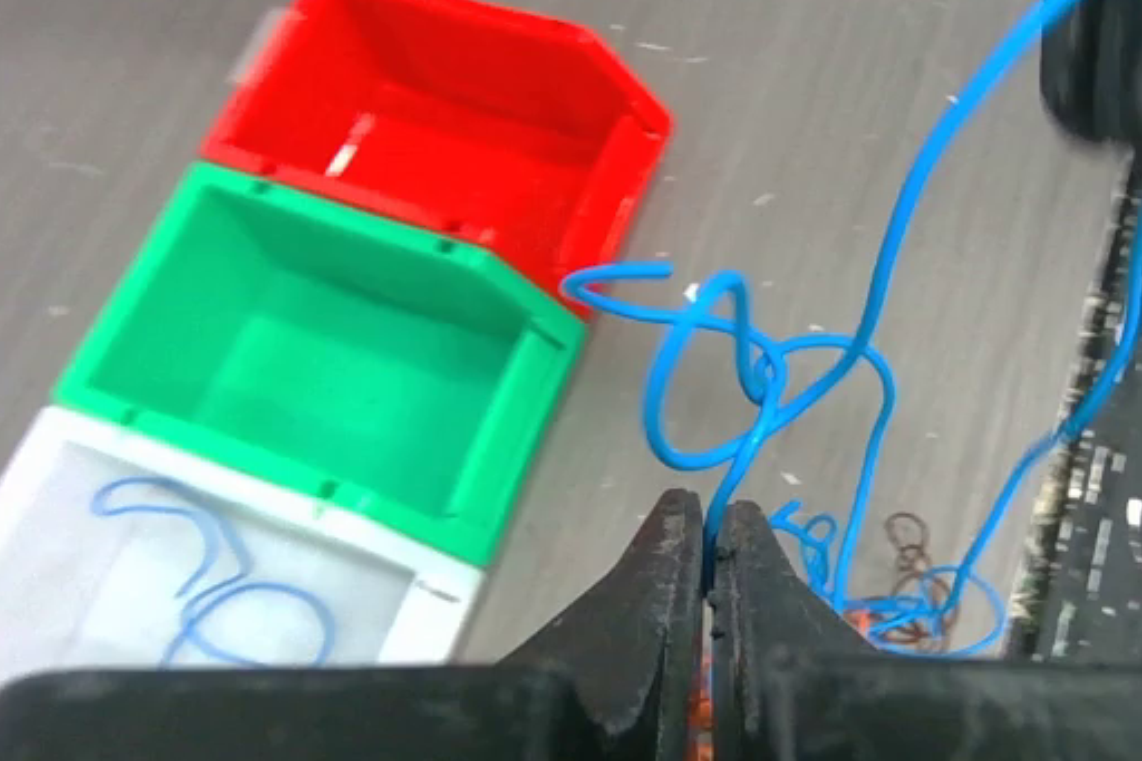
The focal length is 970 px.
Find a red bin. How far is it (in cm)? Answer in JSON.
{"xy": [431, 106], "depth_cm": 52.4}
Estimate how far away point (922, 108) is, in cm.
52.8
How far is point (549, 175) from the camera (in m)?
0.51
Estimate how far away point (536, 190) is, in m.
0.51
